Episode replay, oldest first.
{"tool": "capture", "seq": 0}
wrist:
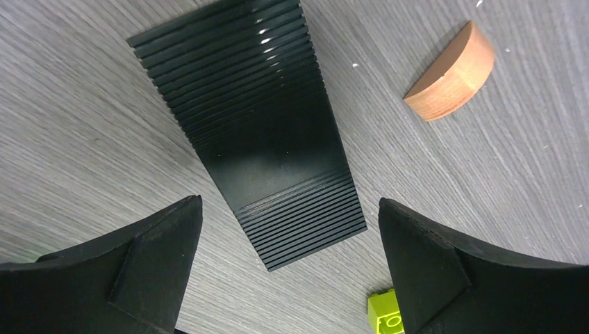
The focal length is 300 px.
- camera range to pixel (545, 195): 24.5 cm
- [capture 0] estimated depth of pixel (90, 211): 16.4 cm
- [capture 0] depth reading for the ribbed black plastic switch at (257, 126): 13.3 cm
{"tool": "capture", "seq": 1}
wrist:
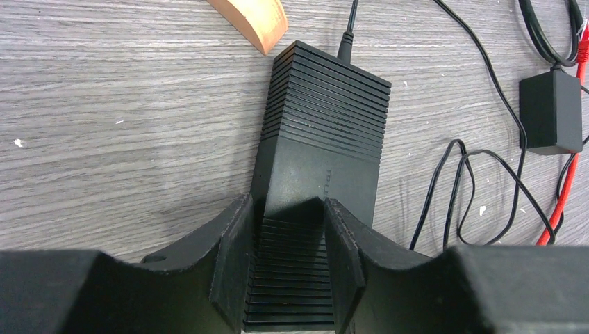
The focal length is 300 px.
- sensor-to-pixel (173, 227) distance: 14.2 cm
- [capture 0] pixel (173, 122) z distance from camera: 15.1 cm
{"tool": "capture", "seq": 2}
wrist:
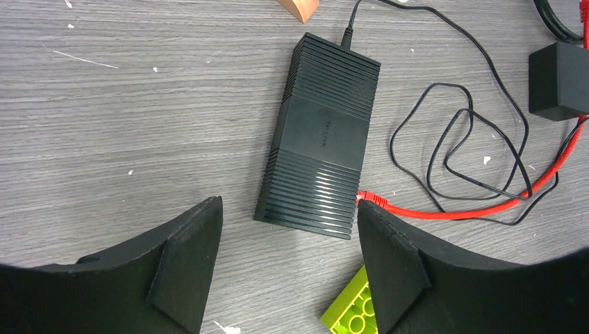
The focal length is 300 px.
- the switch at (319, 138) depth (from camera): 21.0 cm
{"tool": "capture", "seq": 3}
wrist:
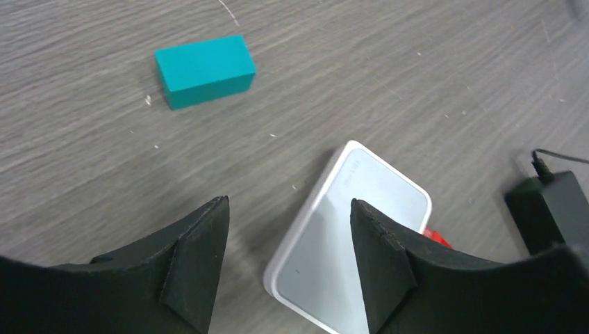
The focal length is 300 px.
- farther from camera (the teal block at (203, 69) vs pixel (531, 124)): Pixel (531, 124)
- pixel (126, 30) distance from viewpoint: 17.7 cm
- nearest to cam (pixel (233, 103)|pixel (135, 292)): Pixel (135, 292)
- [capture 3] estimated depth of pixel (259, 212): 18.0 cm
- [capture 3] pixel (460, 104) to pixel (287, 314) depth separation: 8.5 cm
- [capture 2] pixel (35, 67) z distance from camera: 18.4 cm
